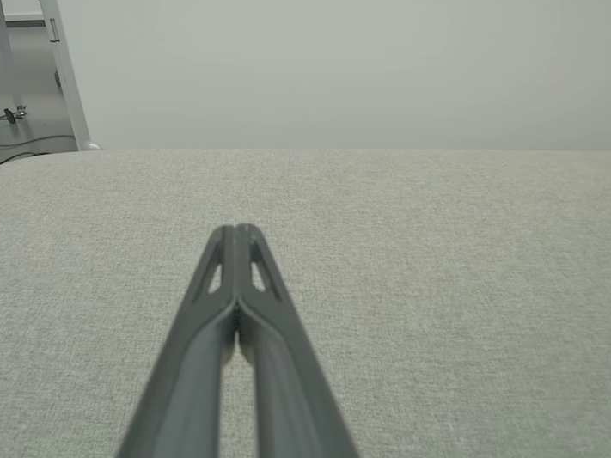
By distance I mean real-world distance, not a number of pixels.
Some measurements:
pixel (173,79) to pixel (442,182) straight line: 443 millimetres.
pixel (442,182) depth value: 407 millimetres.
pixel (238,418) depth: 213 millimetres.
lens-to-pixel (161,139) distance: 698 millimetres.
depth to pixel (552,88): 664 millimetres.
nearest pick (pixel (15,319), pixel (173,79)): Pixel (15,319).
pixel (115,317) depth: 251 millimetres.
